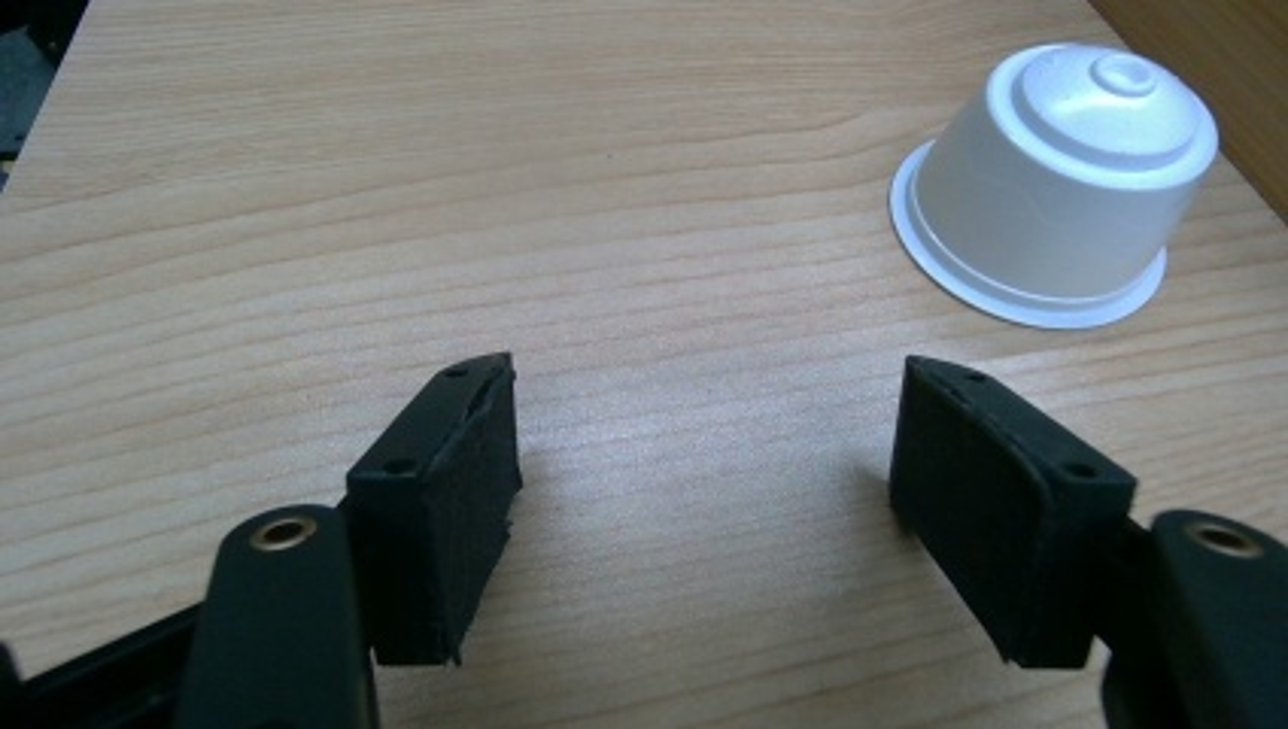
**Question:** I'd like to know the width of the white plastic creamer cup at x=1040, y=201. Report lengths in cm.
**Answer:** 4.1cm

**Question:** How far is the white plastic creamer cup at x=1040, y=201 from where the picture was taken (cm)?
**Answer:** 11.2cm

